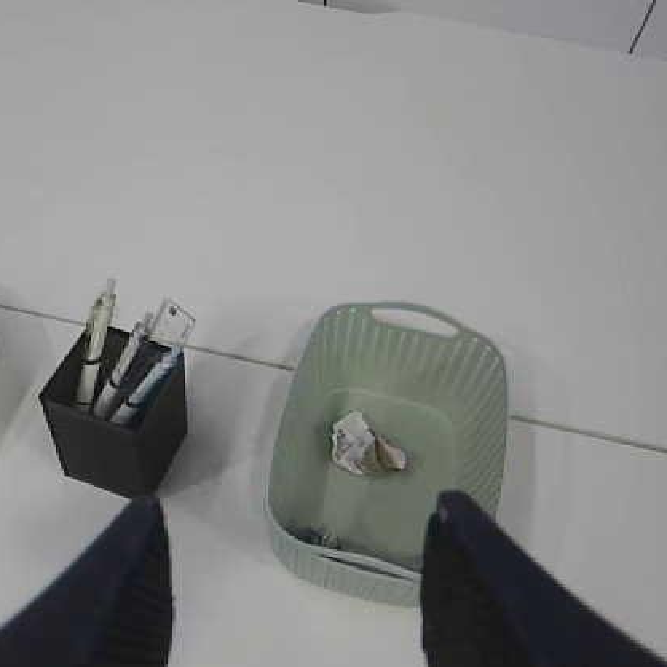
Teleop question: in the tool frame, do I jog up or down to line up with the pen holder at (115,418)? down
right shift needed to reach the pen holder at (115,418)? no
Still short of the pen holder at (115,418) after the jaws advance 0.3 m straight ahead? yes
